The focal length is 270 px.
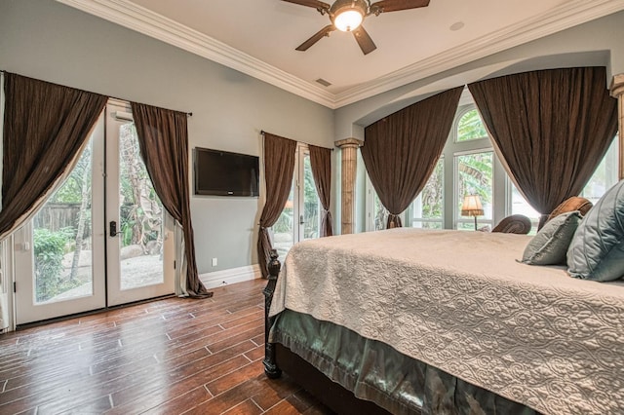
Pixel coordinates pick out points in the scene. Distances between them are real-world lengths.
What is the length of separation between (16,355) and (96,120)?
2.26 meters

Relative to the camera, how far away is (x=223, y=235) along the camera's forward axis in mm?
4062

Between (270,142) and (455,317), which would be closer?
(455,317)

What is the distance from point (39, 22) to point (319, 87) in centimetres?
385

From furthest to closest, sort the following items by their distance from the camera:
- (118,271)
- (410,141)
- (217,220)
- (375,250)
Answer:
(410,141) → (217,220) → (118,271) → (375,250)

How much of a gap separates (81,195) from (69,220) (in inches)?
11.3

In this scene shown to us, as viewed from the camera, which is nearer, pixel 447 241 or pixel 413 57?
pixel 447 241

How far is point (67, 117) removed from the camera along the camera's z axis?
2.76 meters

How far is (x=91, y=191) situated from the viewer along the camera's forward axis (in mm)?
2975

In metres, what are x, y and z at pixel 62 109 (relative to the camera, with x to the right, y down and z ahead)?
(-2.53, -1.00, 2.74)

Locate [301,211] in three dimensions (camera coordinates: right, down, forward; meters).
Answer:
(-0.20, 0.08, 5.19)

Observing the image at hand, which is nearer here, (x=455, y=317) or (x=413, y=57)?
(x=455, y=317)

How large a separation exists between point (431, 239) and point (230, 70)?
148 inches

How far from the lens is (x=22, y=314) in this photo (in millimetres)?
2621

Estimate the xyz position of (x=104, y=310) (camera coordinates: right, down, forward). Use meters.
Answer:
(-2.32, 1.15, 3.02)

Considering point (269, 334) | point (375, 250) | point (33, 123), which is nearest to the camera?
point (375, 250)

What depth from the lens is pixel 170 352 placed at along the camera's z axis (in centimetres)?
219

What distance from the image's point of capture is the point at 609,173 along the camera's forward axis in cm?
366

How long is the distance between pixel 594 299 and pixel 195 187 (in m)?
3.88

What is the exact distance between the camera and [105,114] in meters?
3.06

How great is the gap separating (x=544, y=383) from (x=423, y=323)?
0.40 m

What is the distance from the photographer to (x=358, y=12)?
2.49 m

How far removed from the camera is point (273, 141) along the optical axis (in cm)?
462
